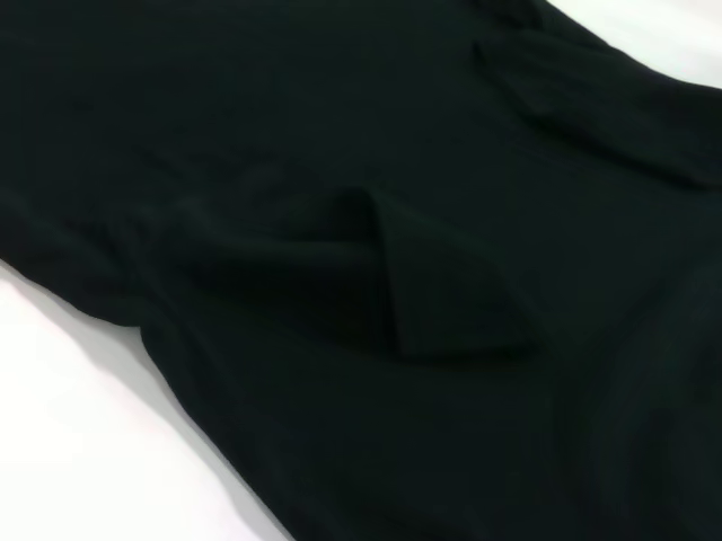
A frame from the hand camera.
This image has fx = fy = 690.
Q1. Estimate the distance between the camera and the shirt at pixel (451, 169).
A1. ~382 millimetres.

Q2. Check whether the spot at pixel (195, 399) lies at a greater depth than the spot at pixel (621, 307). (yes/no)
A2. No.

Q3. camera to the spot at pixel (341, 79) distance pls
A3. ~430 millimetres.

Q4. Under 600 millimetres from the camera, the spot at pixel (265, 186)? (yes/no)
A4. Yes.

